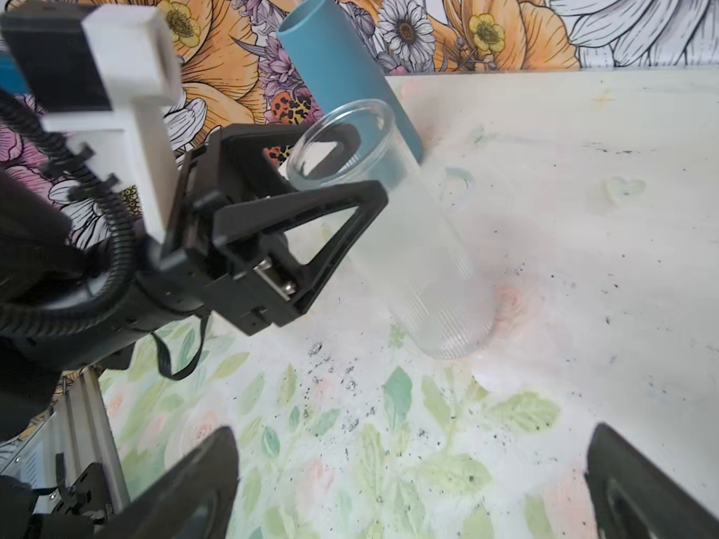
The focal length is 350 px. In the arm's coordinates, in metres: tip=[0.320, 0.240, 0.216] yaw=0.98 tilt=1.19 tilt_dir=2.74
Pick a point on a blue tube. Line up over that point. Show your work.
Blue tube: at (339, 69)
Where the gripper would land: (546, 509)
Offset right in the picture ≈ -0.114 m
Offset up in the picture ≈ 0.362 m
Picture right, in the arm's axes = (cos(yaw), sin(yaw)) = (cos(0.98), sin(0.98)) = (0.557, 0.830)
Picture up, in the arm's axes = (-sin(yaw), cos(yaw)) = (-0.830, 0.557)
Move = offset right × picture right + offset up × picture up = -0.114 × (0.557, 0.830) + 0.362 × (-0.830, 0.557) = (-0.364, 0.107) m
Target = tip + move = (0.320, 0.240) + (-0.364, 0.107) = (-0.044, 0.347) m
Distance to move = √((-0.364)² + 0.107²) = 0.379 m
Lined up already (within 0.02 m)? 0.379 ≥ 0.02, so no
